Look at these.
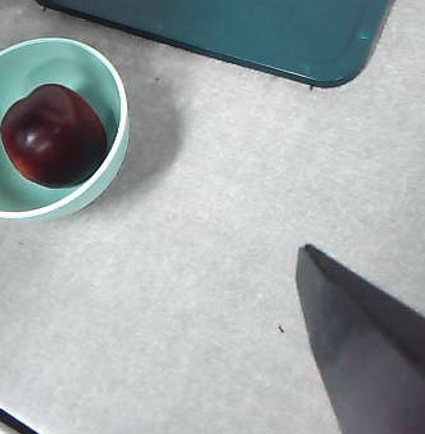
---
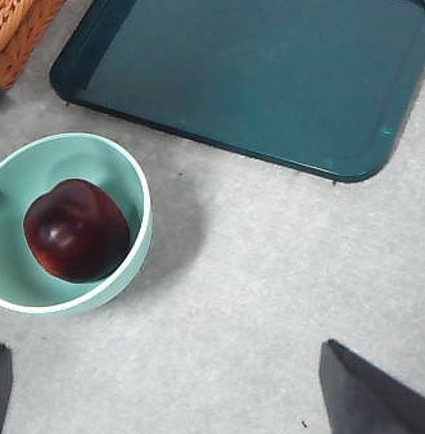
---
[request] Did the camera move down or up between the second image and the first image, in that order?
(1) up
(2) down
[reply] (2) down
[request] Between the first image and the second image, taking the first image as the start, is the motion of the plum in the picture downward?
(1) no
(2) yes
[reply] (2) yes
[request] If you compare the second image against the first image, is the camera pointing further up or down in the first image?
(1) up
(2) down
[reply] (2) down
